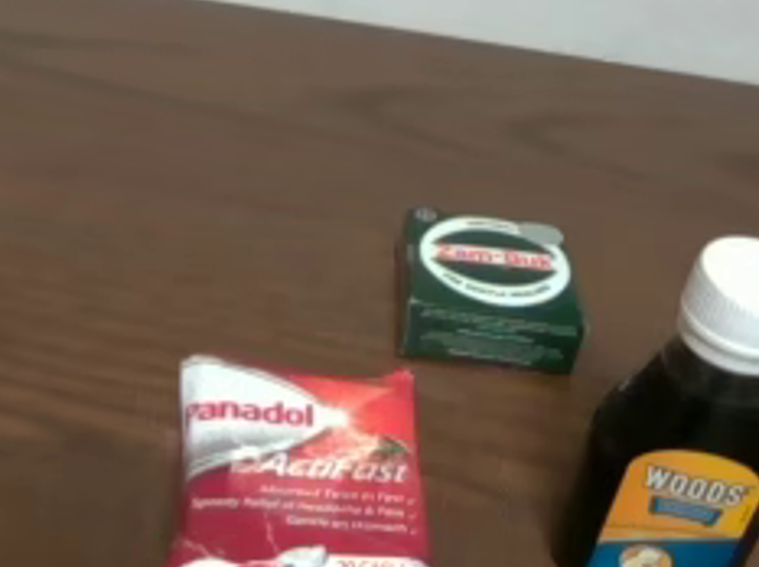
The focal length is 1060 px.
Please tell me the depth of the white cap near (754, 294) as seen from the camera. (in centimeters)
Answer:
approx. 23.9 cm
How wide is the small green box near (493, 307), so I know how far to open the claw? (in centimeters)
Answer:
approx. 6.3 cm
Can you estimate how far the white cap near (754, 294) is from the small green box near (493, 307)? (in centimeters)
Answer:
approx. 13.8 cm
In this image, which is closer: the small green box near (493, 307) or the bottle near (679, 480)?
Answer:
the bottle
